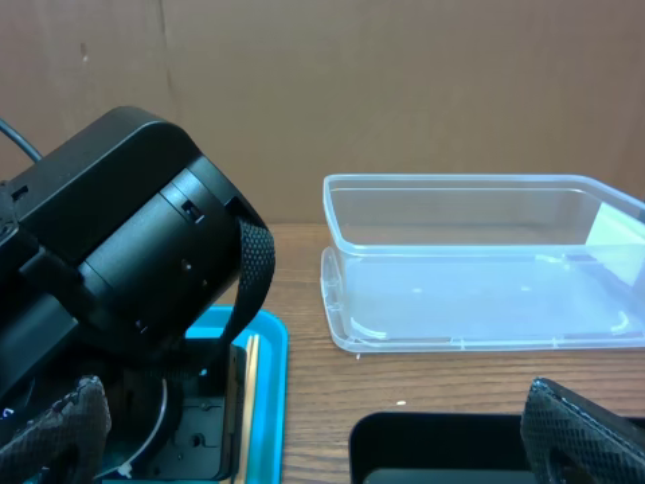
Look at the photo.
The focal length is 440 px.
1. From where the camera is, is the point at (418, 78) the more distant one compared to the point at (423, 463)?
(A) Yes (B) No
(A) Yes
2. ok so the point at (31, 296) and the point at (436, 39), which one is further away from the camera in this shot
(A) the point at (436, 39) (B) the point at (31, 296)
(A) the point at (436, 39)
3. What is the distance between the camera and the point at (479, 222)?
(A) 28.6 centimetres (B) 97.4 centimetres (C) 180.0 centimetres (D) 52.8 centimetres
(D) 52.8 centimetres
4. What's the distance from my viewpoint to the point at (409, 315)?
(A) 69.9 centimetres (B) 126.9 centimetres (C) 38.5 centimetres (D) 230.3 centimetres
(C) 38.5 centimetres
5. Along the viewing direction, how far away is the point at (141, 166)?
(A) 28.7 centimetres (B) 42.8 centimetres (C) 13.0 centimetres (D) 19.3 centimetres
(C) 13.0 centimetres
